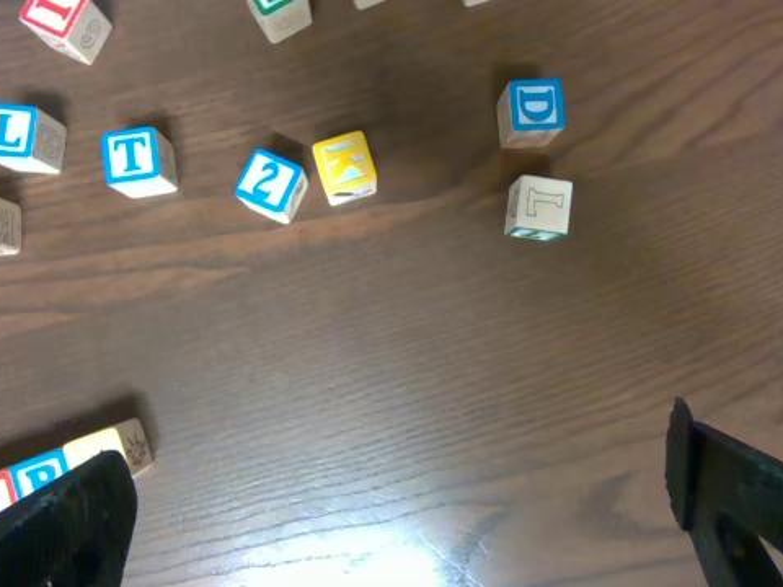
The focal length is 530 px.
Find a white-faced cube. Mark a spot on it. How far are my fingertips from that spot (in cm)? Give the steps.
Where the fingertips would meet: at (387, 485), depth ≈ 9.5 cm
White-faced cube: at (540, 196), depth ≈ 30.1 cm
Forward = object depth - fingertip depth = 30.1 - 9.5 = 20.6 cm
Right of the fingertips ≈ 8.7 cm
Down from the fingertips ≈ -8.9 cm
Straight-line distance = √(forward² + right² + down²) = √(20.6² + 8.7² + (-8.9)²) = 24.1 cm
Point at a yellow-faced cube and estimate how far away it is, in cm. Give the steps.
Pixel: (340, 154)
Edges: (336, 137), (355, 197)
Size in the image = √((355 - 336)² + (197 - 137)²) = 63 px
Actual size ≈ 3.5 cm
Distance = focal length · actual size / size in the image = 530 · 3.5 / 63 = 29.4 cm
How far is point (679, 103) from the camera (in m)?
0.341
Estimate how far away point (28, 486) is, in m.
0.279
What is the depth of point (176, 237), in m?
0.322
